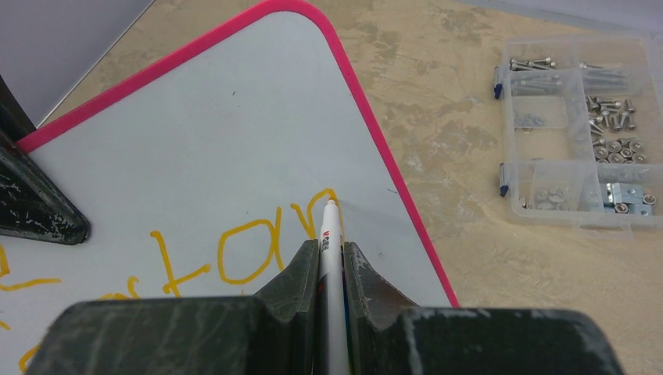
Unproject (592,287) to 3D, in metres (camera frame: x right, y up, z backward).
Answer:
(0.220, -0.082, -0.290)

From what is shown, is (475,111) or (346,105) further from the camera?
(475,111)

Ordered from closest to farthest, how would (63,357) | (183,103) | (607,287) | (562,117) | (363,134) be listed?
(63,357), (183,103), (363,134), (607,287), (562,117)

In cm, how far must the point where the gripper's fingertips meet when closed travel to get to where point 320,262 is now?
2.4

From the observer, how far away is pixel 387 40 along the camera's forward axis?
0.44 metres

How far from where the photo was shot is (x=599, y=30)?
15.42 inches

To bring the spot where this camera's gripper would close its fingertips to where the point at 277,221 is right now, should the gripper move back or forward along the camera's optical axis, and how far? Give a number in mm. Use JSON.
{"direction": "forward", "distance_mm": 39}

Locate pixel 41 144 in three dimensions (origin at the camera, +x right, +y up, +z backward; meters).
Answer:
(-0.128, 0.021, -0.145)

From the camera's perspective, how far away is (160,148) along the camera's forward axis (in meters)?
0.16

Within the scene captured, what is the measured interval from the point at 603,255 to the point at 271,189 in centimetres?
30.1

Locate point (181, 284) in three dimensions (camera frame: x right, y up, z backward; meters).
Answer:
(-0.086, -0.051, -0.186)

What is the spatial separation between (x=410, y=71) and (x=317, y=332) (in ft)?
1.26

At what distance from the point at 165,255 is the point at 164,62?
9.6 centimetres

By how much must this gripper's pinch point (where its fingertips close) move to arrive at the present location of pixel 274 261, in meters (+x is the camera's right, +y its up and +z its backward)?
(-0.035, -0.014, -0.047)

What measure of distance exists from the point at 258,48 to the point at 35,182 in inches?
4.40

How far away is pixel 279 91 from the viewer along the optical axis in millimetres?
163

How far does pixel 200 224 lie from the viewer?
177mm

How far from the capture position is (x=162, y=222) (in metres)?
0.17

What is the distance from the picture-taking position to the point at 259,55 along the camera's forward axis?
0.16 meters

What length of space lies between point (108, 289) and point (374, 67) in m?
0.37

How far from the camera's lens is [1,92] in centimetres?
14.2

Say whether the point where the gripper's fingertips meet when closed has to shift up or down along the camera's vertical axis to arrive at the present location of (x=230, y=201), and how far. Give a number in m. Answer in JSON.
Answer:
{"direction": "up", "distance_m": 0.022}

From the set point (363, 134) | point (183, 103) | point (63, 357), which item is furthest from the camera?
point (363, 134)

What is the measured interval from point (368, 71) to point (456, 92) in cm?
11.2

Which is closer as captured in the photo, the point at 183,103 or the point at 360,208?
the point at 183,103

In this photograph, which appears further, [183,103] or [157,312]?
[183,103]

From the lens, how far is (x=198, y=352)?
0.03 meters
